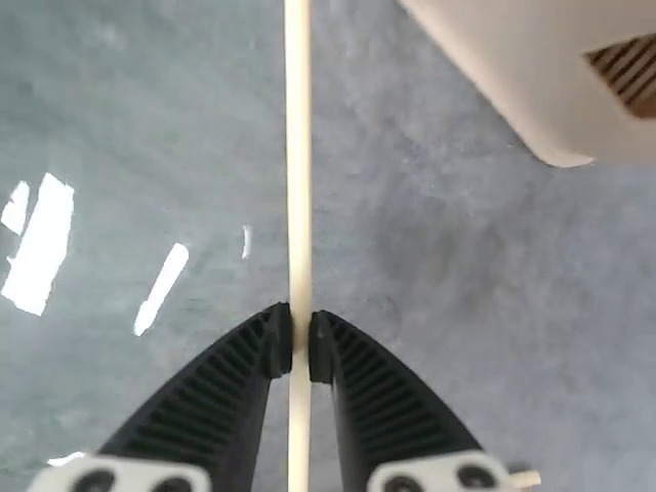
Give the depth of the point at x=147, y=312 relative to the camera. Round it. -> 17 cm
Tell me how far it is between the point at x=177, y=155 and the point at x=151, y=275. Round it. -> 5 cm
i need the depth for the point at x=608, y=154
Round it. -> 14 cm
From this vantage point, how far off is the point at x=240, y=25? Round it. -> 16 cm
in the picture how much farther away the point at x=151, y=275 is than the point at x=327, y=354
Round it. -> 6 cm
